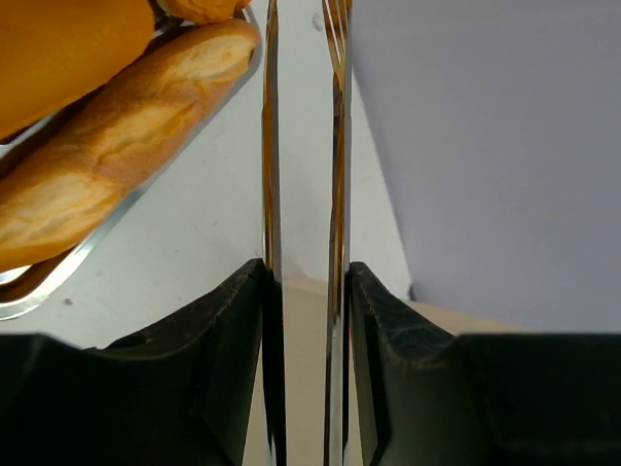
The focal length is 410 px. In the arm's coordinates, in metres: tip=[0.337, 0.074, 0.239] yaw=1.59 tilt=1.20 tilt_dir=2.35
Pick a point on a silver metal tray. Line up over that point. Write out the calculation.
Silver metal tray: pixel (26, 286)
Going straight down, the gripper lands at: (41, 224)
Error right in the picture ≈ 0.005 m (as if seen from straight overhead; perspective puts the point's pixel left of the landing spot)
Error up in the picture ≈ -0.047 m
Picture right, in the arm's axes = (cos(yaw), sin(yaw)) = (cos(1.59), sin(1.59)) = (-0.019, 1.000)
Picture up, in the arm's axes = (-sin(yaw), cos(yaw)) = (-1.000, -0.019)
Move = error right × picture right + error up × picture up = 0.005 × (-0.019, 1.000) + (-0.047) × (-1.000, -0.019) = (0.047, 0.006) m
Goal = tip + move = (0.337, 0.074) + (0.047, 0.006) = (0.384, 0.080) m
Distance to move = √(0.047² + 0.006²) = 0.047 m
Lined up before moving (within 0.02 m)? 0.047 ≥ 0.02, so no
